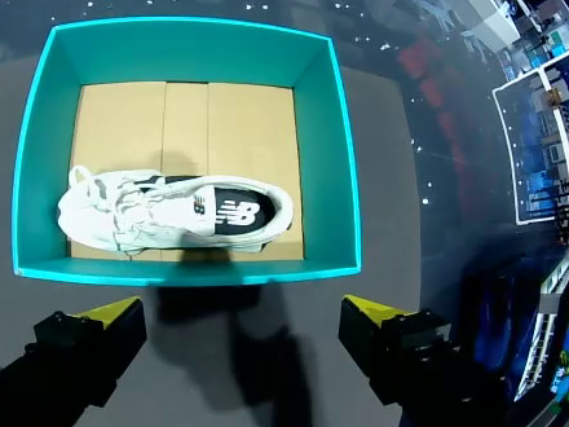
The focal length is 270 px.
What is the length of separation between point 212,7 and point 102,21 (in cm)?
27.4

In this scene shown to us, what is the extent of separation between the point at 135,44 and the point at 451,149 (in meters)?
0.719

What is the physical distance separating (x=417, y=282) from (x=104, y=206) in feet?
1.845

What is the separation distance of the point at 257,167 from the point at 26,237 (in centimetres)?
32.5

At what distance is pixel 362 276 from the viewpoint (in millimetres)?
462

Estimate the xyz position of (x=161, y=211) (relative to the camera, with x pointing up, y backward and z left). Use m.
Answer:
(0.002, -0.265, 0.128)

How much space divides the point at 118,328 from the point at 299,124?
1.311 feet

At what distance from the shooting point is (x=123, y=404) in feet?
0.972

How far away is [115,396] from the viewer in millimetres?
294

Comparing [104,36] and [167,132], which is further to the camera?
[167,132]

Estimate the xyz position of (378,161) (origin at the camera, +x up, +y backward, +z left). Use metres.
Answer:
(0.098, -0.501, -0.182)

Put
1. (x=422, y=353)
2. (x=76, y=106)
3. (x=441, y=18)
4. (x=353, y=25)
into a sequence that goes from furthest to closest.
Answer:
(x=441, y=18), (x=353, y=25), (x=76, y=106), (x=422, y=353)

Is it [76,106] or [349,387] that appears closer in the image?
[76,106]

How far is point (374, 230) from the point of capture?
48.0 centimetres

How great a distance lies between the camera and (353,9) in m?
0.545

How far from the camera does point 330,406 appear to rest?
42.0 cm

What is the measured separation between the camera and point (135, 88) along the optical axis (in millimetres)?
343

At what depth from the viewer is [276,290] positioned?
0.402 metres

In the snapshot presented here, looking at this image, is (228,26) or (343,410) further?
(343,410)

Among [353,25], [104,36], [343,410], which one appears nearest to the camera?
[104,36]

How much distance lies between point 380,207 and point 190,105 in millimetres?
373

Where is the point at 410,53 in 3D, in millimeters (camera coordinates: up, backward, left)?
(423, -601, -362)

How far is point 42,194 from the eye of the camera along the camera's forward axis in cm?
22.3
